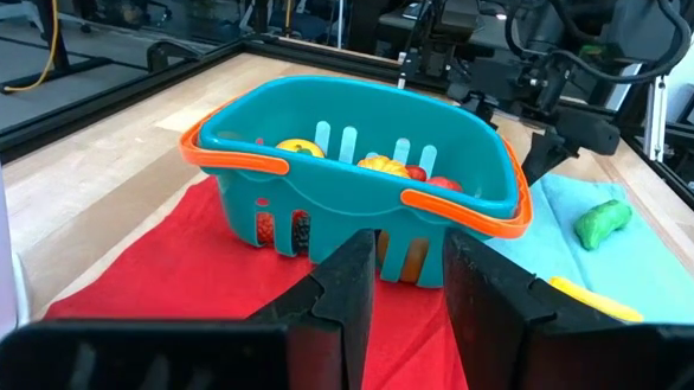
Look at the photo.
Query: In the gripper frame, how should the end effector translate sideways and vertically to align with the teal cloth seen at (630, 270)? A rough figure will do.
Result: Right 23 cm / down 14 cm.
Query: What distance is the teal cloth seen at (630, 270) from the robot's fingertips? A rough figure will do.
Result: 34 cm.
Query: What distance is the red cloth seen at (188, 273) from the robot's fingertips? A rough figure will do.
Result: 21 cm.
